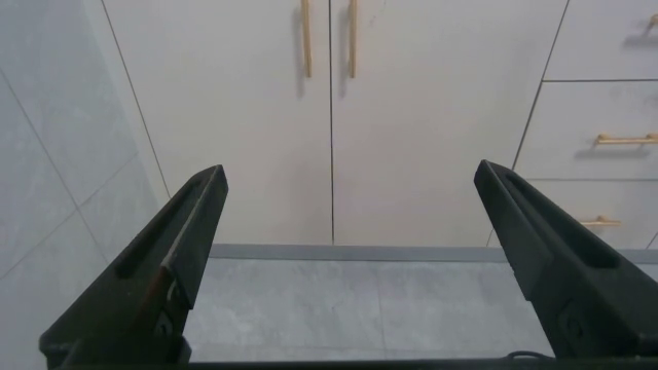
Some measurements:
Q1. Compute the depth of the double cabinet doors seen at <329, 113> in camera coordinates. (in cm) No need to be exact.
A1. I'd say 69 centimeters.

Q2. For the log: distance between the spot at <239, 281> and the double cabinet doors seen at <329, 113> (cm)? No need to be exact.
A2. Close to 55 centimeters.

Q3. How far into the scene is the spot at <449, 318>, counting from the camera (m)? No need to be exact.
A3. Approximately 0.85 meters.

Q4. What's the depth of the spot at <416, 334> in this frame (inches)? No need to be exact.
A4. Looks like 32 inches.

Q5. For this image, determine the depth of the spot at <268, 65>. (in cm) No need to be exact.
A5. I'd say 63 centimeters.

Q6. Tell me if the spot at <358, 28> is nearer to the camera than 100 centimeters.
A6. Yep.

